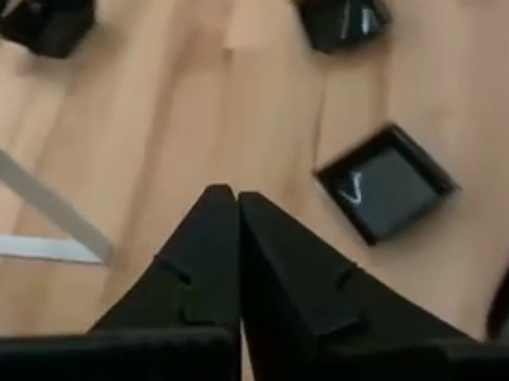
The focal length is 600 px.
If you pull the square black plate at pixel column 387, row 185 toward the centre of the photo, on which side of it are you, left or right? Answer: left
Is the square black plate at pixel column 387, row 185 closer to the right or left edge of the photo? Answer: right
